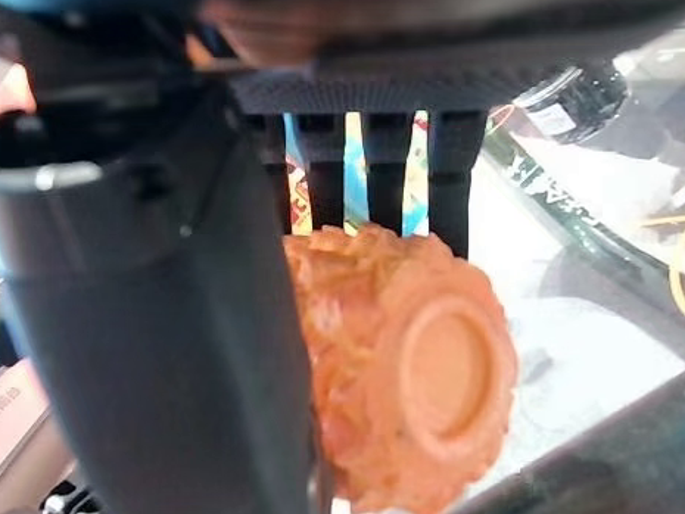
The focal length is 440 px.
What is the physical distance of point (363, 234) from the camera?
0.117 metres

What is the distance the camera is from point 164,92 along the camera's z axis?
2.03 inches

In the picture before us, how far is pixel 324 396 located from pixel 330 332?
0.013 m

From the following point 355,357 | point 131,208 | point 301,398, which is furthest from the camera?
point 355,357

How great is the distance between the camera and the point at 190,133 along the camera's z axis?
5.0 cm

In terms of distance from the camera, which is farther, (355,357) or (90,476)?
(355,357)

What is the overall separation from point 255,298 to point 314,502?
4.1 cm

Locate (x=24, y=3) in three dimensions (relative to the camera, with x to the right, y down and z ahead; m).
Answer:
(-0.036, -0.028, 0.048)

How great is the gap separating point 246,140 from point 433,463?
0.268 feet

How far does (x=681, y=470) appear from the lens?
79 millimetres

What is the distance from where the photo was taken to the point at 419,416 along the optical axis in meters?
0.099

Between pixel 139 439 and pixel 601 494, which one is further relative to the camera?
pixel 601 494

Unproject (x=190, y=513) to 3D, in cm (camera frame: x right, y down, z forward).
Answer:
(-2.2, 3.7, 6.6)

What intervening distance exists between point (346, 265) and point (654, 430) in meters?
0.068

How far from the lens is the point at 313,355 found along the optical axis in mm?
94

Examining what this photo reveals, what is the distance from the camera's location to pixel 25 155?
0.050 meters

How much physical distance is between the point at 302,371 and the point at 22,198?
0.151 ft

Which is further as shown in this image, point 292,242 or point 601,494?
point 292,242

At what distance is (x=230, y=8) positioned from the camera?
4.8cm

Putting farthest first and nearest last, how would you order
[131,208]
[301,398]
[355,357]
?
[355,357], [301,398], [131,208]

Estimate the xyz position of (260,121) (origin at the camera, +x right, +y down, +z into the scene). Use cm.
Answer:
(-2.2, -3.6, 11.6)

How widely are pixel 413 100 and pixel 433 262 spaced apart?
4.4 cm

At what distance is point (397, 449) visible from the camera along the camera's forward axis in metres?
0.098
